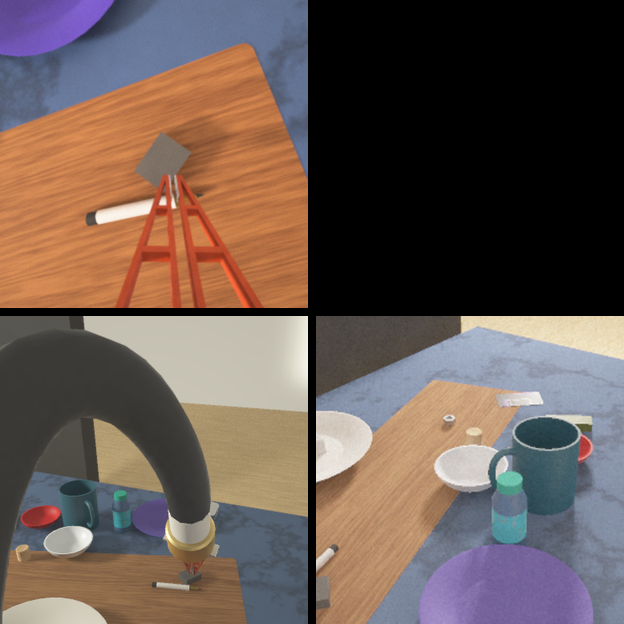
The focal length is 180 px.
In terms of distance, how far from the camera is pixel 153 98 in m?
0.146

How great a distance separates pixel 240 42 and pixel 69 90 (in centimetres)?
15.5

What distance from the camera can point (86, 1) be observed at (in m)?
0.145

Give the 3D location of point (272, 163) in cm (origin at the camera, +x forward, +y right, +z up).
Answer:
(13.4, 9.1, -0.6)

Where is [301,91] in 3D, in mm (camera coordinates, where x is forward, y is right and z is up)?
(130, 115, 49)

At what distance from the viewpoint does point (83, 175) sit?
6.19 inches

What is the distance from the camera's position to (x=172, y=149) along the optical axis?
0.131m

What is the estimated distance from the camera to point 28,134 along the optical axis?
0.164 meters

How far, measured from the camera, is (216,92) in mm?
139

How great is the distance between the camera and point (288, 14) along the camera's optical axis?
0.129m

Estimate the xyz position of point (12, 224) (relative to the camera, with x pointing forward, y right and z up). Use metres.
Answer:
(0.168, -0.128, -0.062)

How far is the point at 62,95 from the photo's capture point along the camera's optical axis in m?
0.159

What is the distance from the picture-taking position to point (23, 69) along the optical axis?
0.164 m
